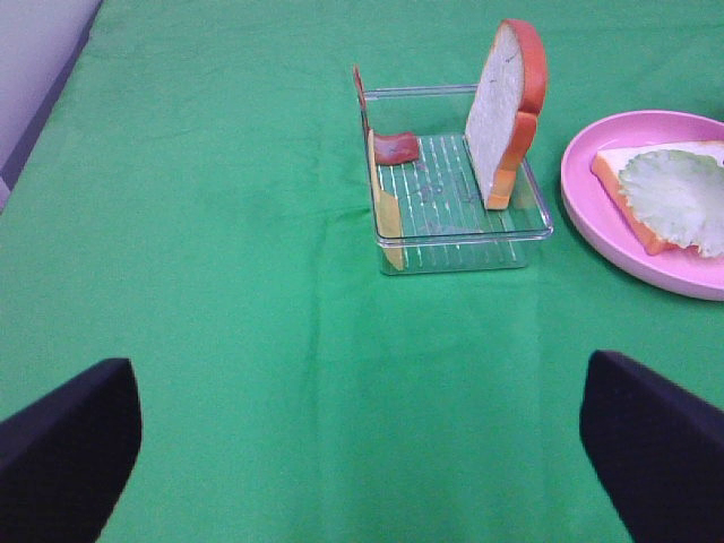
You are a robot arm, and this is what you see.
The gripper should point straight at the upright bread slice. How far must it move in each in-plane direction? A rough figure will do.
Right: 119 mm, up: 20 mm.
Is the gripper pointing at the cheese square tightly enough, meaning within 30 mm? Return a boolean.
False
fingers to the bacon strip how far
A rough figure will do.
428 mm.
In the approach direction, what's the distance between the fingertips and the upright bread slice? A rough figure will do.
338 mm.
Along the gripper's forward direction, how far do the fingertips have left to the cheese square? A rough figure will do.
342 mm.
